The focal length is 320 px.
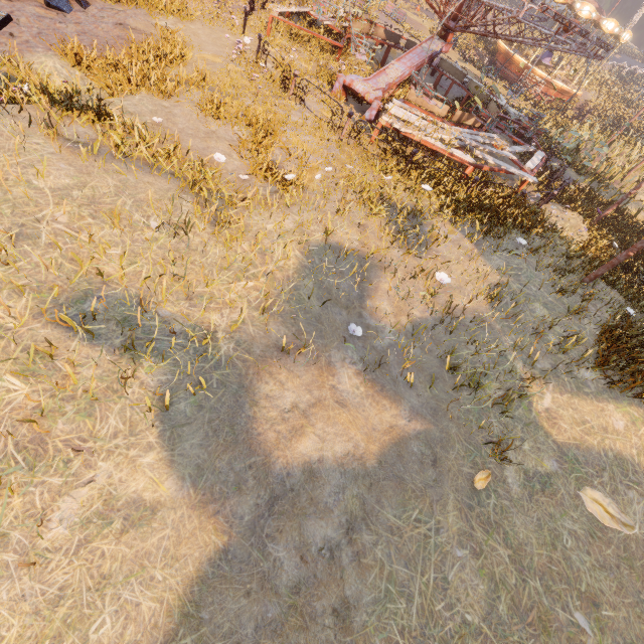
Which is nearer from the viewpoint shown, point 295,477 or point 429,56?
point 295,477

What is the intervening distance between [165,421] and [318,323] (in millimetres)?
2566

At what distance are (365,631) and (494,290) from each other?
6.15 m

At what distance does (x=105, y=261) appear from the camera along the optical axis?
13.2 ft

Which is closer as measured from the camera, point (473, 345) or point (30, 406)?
point (30, 406)

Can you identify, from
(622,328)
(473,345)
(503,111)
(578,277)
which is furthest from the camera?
(503,111)

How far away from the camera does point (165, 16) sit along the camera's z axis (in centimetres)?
955

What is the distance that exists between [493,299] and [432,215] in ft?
9.01

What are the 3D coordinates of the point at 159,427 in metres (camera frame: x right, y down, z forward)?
(-1.65, 1.06, 3.26)

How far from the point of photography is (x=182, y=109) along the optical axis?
7.26m

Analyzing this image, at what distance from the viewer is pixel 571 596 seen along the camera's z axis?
363 centimetres

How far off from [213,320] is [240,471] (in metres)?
1.93

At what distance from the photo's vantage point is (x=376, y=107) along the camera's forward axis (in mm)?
10078

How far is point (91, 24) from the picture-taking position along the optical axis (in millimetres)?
8383

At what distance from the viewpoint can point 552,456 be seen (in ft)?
15.7

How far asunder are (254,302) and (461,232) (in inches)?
224

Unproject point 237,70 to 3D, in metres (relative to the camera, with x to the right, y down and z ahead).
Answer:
(-2.40, -7.16, 9.19)

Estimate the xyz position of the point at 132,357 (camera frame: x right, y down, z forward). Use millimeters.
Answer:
(-2085, 393, 3539)

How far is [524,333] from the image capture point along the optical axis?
6.24 metres

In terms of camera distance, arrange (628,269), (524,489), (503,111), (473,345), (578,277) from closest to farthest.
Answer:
(524,489)
(473,345)
(578,277)
(628,269)
(503,111)

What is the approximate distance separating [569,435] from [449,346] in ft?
7.30

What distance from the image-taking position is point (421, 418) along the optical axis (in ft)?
15.2

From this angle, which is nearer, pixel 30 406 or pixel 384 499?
pixel 30 406
